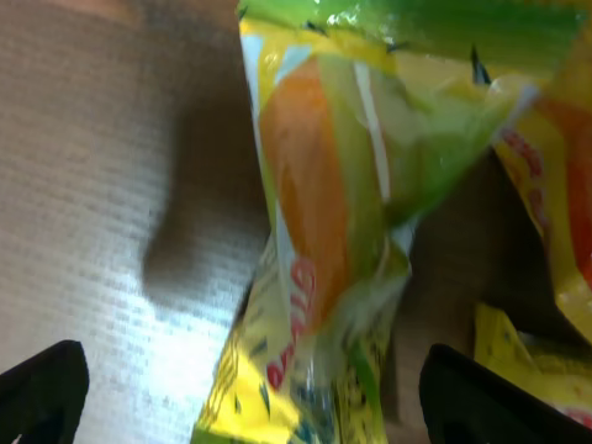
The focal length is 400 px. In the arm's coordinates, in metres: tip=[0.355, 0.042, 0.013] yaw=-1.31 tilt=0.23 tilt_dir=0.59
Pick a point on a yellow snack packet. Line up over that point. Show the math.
Yellow snack packet: at (588, 387)
Where the gripper would land: (246, 363)
Offset right in the picture ≈ 0.079 m
Offset up in the picture ≈ -0.002 m
Picture right, in the arm's axes = (cos(yaw), sin(yaw)) = (cos(-1.31), sin(-1.31)) = (0.258, -0.966)
Picture up, in the arm's axes = (-sin(yaw), cos(yaw)) = (0.966, 0.258)
Move = offset right × picture right + offset up × picture up = 0.079 × (0.258, -0.966) + (-0.002) × (0.966, 0.258) = (0.018, -0.077) m
New position = tip + move = (0.355, 0.042) + (0.018, -0.077) = (0.373, -0.035) m
Distance to move = √(0.018² + (-0.077)²) = 0.079 m
Lined up already (within 0.02 m)? 0.079 ≥ 0.02, so no
